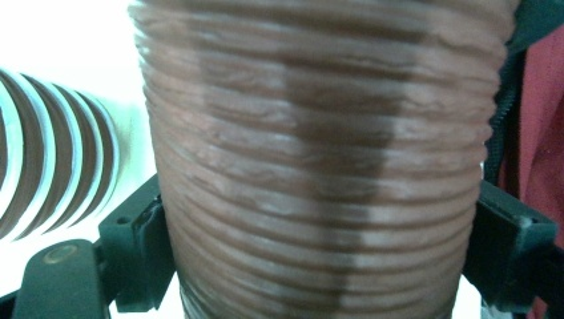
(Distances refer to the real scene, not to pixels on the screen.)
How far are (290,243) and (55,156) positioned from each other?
129mm

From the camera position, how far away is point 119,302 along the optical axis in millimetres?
68

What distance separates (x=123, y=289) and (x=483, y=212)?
0.087m

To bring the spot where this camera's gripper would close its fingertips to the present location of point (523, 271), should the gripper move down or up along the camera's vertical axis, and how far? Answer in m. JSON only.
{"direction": "down", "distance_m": 0.017}

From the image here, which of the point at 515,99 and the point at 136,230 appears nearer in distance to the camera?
the point at 136,230

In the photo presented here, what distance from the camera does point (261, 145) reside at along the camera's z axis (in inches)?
1.83

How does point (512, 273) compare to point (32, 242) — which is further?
point (32, 242)

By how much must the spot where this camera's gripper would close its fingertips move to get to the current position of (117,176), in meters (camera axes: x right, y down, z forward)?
(-0.105, 0.002, 0.054)

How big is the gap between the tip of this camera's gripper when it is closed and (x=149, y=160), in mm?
100

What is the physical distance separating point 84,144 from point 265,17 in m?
0.140

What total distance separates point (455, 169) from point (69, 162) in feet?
0.516

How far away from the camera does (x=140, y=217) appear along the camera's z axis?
0.219 feet

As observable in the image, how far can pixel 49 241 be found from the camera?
0.171 m

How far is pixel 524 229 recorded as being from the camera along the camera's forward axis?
60mm

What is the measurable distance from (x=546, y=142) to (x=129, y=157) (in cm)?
24.1

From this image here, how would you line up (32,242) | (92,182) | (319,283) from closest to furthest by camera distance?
(319,283) → (92,182) → (32,242)

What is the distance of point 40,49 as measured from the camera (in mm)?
173

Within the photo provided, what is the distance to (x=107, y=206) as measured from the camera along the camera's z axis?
0.169 meters

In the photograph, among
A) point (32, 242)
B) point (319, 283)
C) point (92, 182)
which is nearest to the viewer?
point (319, 283)

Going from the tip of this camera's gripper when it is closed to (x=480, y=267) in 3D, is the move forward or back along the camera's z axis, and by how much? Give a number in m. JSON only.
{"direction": "back", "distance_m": 0.043}

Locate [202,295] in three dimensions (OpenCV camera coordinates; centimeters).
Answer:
(-1.7, 3.0, 6.3)

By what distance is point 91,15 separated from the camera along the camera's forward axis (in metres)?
0.170

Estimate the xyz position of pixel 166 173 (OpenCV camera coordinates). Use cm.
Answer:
(-2.4, 0.3, 6.0)

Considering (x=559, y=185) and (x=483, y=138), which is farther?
(x=559, y=185)

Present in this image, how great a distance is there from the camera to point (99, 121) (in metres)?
0.154

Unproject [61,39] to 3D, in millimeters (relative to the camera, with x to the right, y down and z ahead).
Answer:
(-132, -72, 172)

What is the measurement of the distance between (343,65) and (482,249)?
2.37 inches
